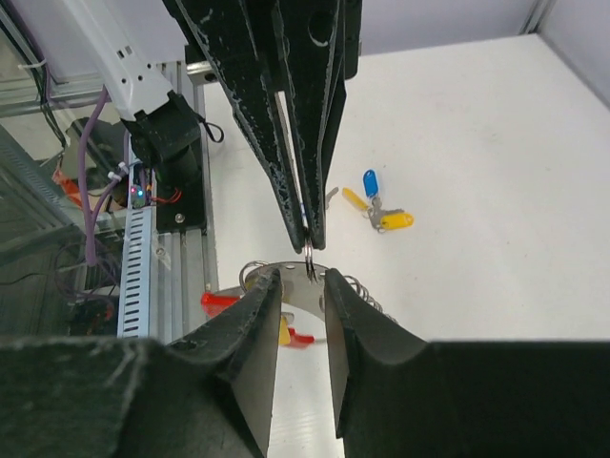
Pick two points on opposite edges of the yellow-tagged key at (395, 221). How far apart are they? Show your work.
True size ≈ 4.8 cm
Edge pixels: (380, 223), (413, 219)
Size in pixels = √((413 − 380)² + (223 − 219)²) = 33 px
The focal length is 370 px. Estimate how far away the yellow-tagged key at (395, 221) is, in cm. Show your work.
Depth = focal length × true size / size in pixels = 370 × 4.8 / 33 = 53.8 cm
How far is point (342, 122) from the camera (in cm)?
63.6
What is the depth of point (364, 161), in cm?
58.9
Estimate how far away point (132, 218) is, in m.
0.54
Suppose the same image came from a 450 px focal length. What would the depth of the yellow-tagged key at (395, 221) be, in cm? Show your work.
Depth = focal length × true size / size in pixels = 450 × 4.8 / 33 = 65.5 cm
